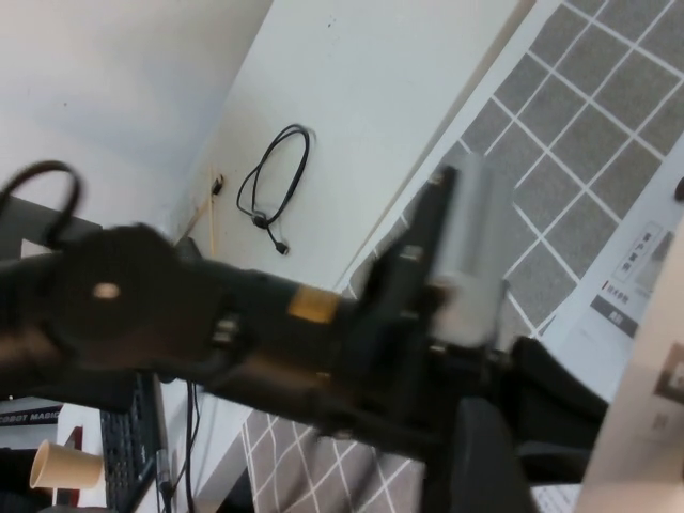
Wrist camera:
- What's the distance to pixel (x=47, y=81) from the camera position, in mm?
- 1221 millimeters
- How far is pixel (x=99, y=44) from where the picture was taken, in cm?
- 120.2 centimeters
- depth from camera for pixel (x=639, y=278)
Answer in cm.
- 34.9 centimeters
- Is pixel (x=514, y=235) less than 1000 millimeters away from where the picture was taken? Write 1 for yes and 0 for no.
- 1
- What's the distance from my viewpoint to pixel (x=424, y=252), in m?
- 0.255 meters
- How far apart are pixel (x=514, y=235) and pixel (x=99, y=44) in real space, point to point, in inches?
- 40.4 inches
